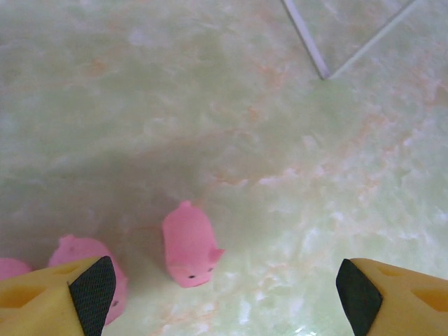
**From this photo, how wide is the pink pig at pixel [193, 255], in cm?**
My estimate is 3.0 cm.

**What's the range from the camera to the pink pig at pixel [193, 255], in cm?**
15.1 cm from the camera.

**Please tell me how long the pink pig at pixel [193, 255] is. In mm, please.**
Looks like 44 mm.

